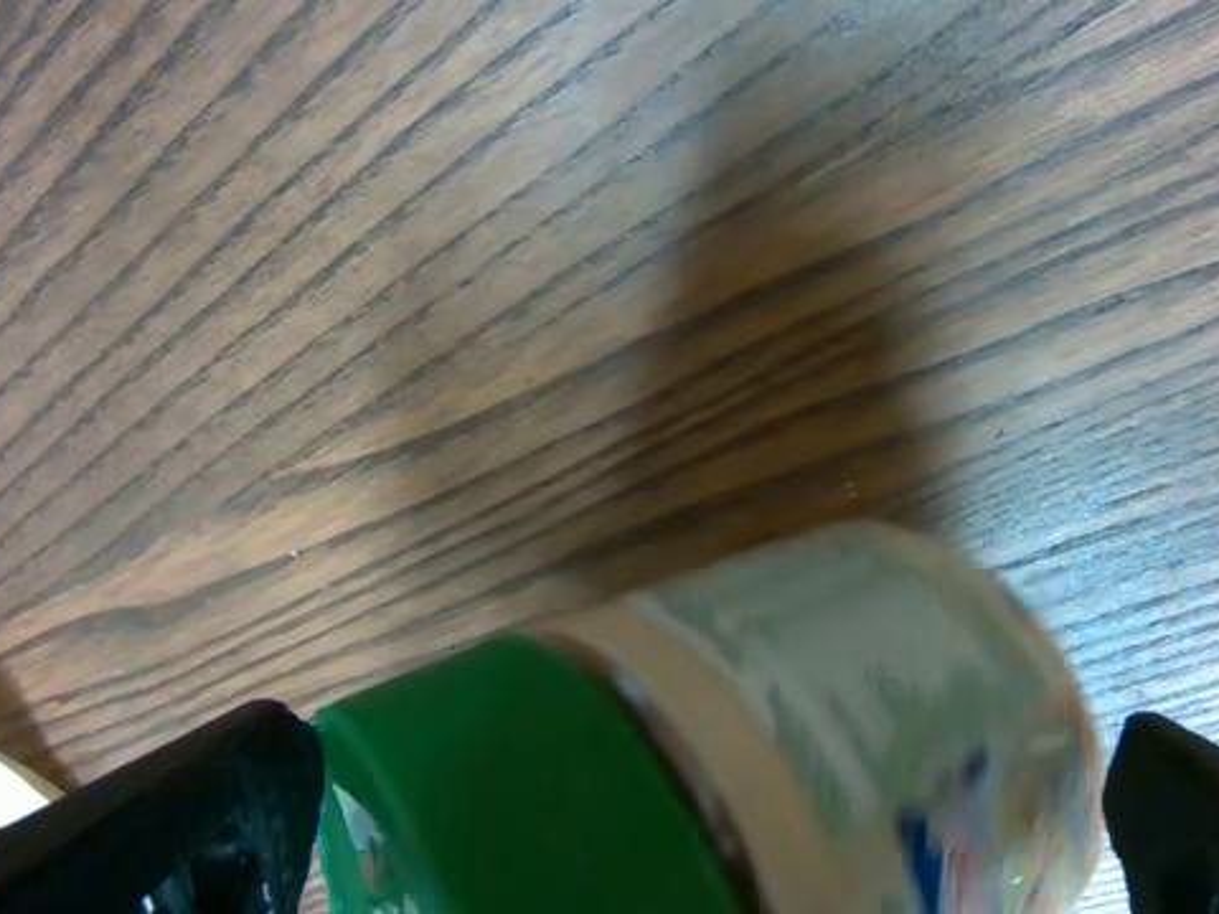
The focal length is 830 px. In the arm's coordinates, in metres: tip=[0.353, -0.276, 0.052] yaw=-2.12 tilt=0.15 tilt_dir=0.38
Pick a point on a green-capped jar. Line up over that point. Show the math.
Green-capped jar: at (725, 724)
Spot straight below the gripper: (693, 750)
Offset right in the image ≈ 0.004 m
Offset up in the image ≈ 0.006 m
Image right, in the arm's axes = (cos(yaw), sin(yaw)) = (cos(-2.12), sin(-2.12)) = (-0.522, -0.853)
Image up, in the arm's axes = (-sin(yaw), cos(yaw)) = (0.853, -0.522)
Move = offset right × image right + offset up × image up = 0.004 × (-0.522, -0.853) + 0.006 × (0.853, -0.522) = (0.003, -0.007) m
Goal = tip + move = (0.353, -0.276) + (0.003, -0.007) = (0.356, -0.283) m
Length of the move = √(0.003² + (-0.007)²) = 0.008 m
Lined up already (within 0.02 m)? 0.008 < 0.02, so yes
